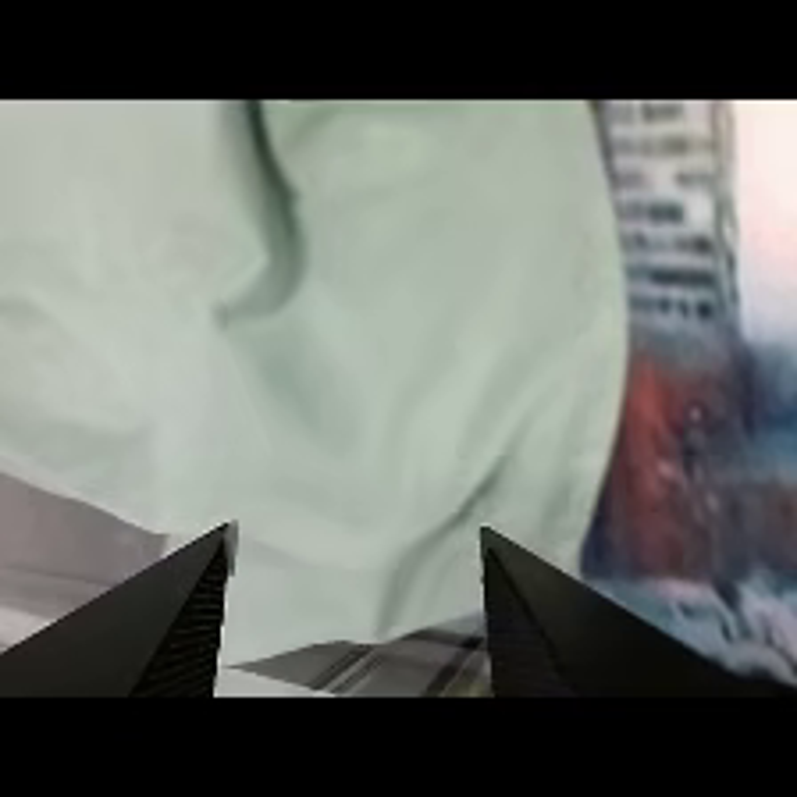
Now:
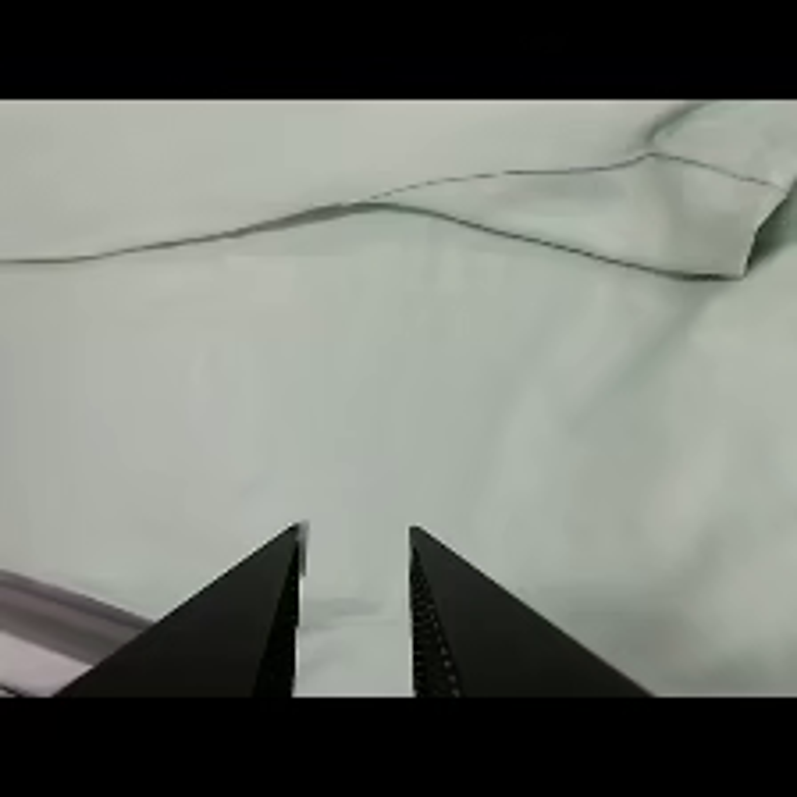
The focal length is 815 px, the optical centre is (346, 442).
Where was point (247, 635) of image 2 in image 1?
on the gripper
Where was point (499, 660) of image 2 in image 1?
on the gripper
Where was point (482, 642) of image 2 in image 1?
on the gripper
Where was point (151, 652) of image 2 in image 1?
on the gripper
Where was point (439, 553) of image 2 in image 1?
on the gripper
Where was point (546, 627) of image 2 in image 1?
on the gripper
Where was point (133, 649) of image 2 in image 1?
on the gripper
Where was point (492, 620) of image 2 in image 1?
on the gripper
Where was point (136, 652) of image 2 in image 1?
on the gripper
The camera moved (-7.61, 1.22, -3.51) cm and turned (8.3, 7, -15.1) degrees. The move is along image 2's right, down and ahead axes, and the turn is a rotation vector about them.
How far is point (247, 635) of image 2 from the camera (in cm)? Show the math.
Same point in image 1: it moves with the camera, so can't triangulate
Estimated depth: about 14.0 cm
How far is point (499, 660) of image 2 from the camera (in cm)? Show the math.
Same point in image 1: it moves with the camera, so can't triangulate
Estimated depth: about 13.7 cm
